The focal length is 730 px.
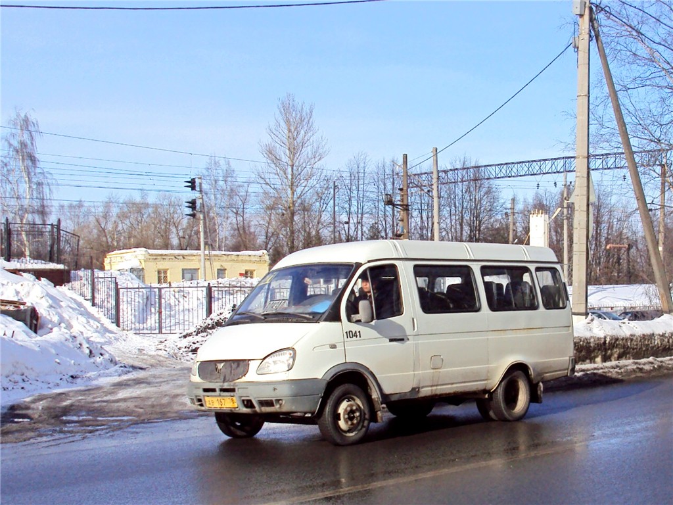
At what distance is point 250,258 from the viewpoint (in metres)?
50.3

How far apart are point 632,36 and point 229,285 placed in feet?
57.5

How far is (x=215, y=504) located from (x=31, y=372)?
8.49 metres

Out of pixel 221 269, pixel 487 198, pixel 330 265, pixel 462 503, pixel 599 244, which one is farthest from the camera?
pixel 599 244

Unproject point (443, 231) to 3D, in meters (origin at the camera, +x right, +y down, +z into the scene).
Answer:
(8.78, -1.74, 59.75)

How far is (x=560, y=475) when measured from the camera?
6.74 meters

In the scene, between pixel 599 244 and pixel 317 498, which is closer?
pixel 317 498

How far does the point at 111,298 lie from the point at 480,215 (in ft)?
134

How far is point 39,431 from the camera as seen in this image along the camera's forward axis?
9.41 metres

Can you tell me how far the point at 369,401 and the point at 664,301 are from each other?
587 inches

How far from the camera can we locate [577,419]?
9961 millimetres

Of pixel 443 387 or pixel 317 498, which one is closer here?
pixel 317 498

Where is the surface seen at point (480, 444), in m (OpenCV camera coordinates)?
(1.63, 2.18, 8.30)

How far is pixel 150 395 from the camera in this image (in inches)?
492

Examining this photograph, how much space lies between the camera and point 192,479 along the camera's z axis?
677cm

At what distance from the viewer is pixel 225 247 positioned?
6988 centimetres

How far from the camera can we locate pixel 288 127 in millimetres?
47719

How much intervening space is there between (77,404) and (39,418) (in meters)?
1.16

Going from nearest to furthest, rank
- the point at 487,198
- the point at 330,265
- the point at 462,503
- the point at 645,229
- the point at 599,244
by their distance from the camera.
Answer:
the point at 462,503 < the point at 330,265 < the point at 645,229 < the point at 487,198 < the point at 599,244

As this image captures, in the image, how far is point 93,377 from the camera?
14383 millimetres

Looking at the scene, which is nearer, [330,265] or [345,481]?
[345,481]

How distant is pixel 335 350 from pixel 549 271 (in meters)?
4.44

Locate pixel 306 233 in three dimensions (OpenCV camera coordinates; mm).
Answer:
(-2095, -1358, 51250)
